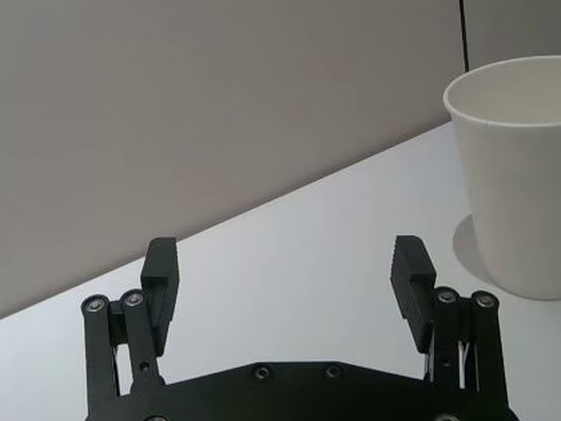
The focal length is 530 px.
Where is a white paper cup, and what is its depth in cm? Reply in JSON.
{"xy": [542, 177], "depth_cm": 23.9}
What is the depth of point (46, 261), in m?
0.385
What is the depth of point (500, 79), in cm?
29.7
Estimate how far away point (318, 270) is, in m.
0.352
